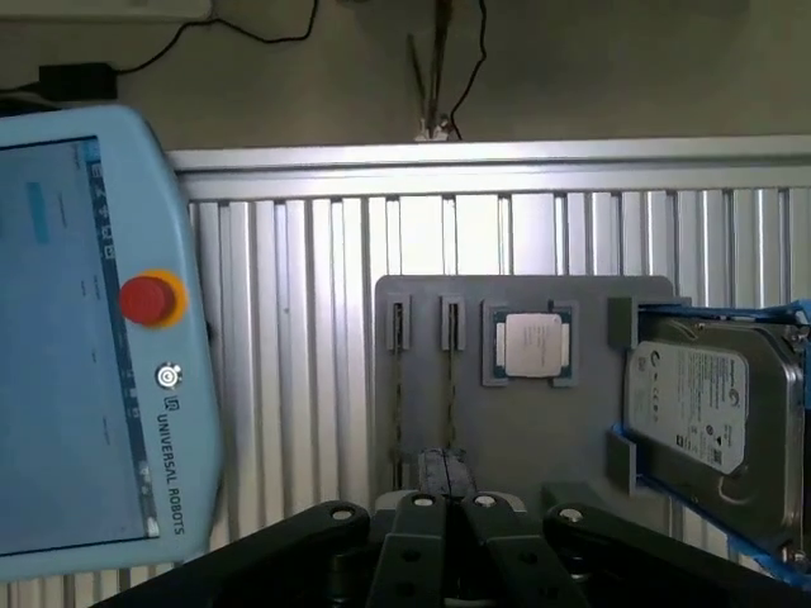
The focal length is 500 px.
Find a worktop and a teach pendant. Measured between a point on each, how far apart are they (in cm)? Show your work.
Worktop: at (293, 318), depth ≈ 35.6 cm
Teach pendant: at (89, 343), depth ≈ 32.0 cm
Gap across the image ≈ 12.6 cm
Depth gap = 35.6 - 32.0 = 3.6 cm
Total distance = √(gap across the image² + depth gap²) = √(12.6² + 3.6²) = 13.1 cm
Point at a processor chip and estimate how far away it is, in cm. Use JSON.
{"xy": [531, 346], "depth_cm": 33.3}
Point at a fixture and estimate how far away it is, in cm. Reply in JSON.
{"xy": [570, 305], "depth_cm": 33.6}
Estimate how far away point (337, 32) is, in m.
1.22
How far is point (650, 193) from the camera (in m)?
0.35
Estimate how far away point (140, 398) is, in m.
0.32
